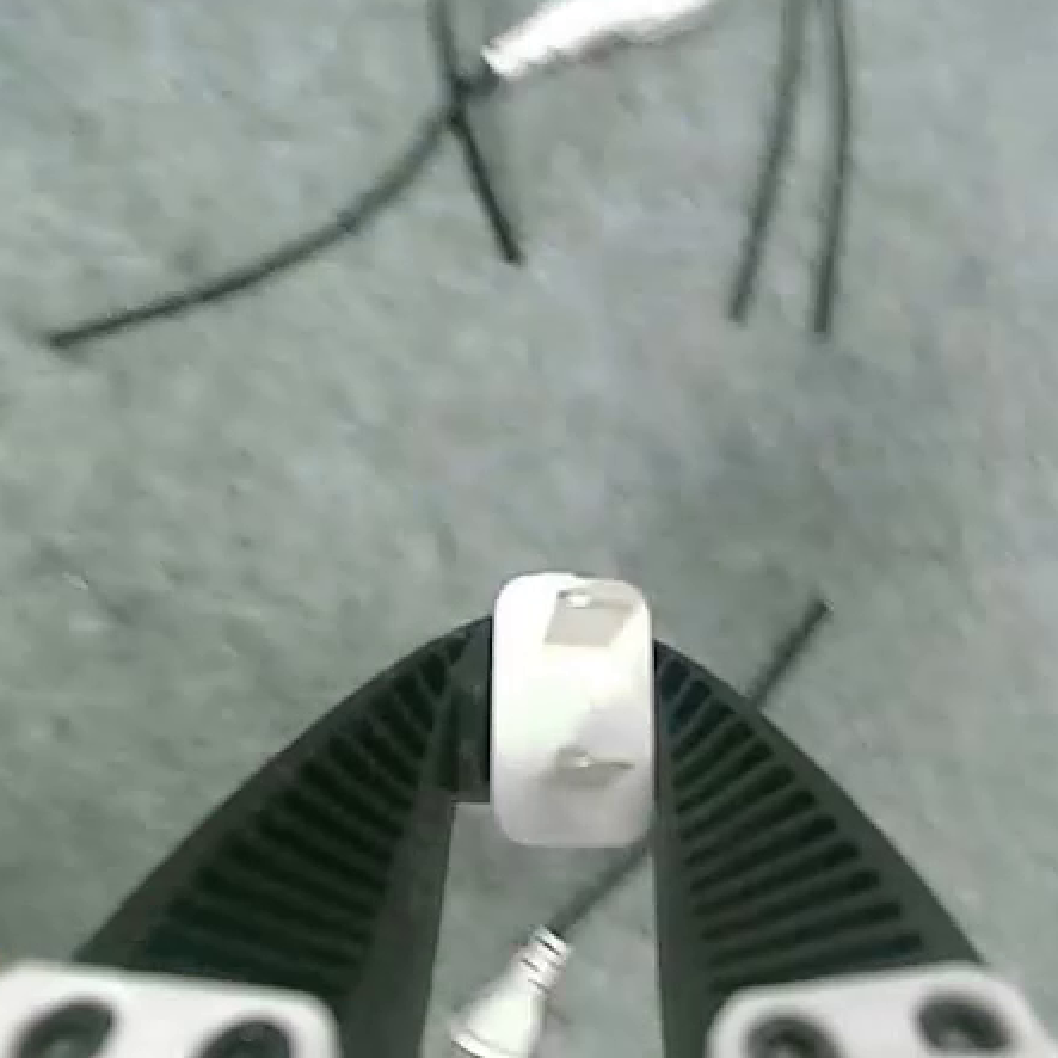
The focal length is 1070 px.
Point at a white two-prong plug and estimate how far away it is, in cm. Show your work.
Position in the image: (567, 746)
Endpoints: (571, 576), (571, 846)
Size in pixels = 846 - 576 = 270 px
True size ~ 3.0 cm
Depth = focal length * true size / size in pixels = 1070 * 3.0 / 270 = 11.9 cm
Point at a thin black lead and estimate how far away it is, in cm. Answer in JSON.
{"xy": [794, 646], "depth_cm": 33.5}
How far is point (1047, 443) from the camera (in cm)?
36.5
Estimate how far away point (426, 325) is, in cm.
28.2
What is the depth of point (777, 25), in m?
0.308
